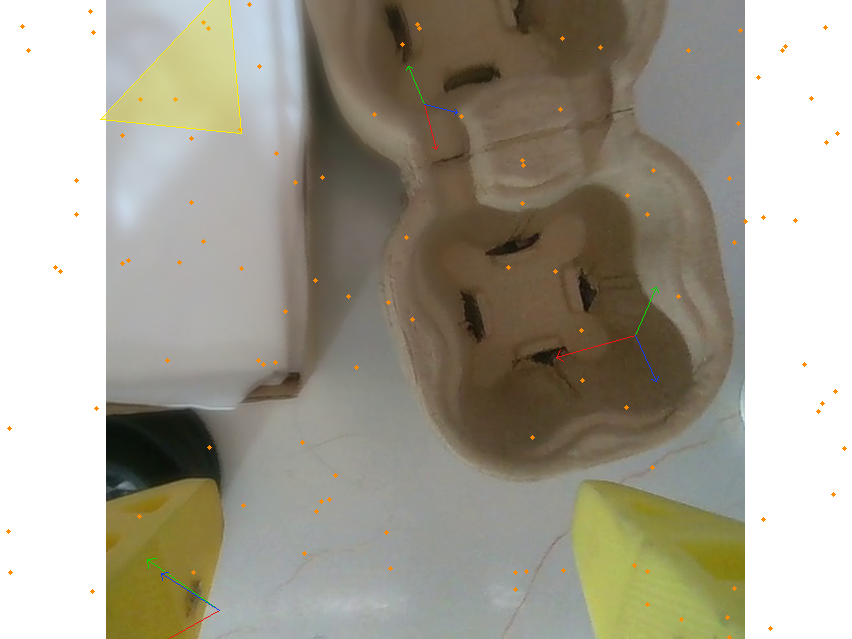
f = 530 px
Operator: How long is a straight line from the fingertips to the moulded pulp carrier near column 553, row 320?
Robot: 13.0 cm.
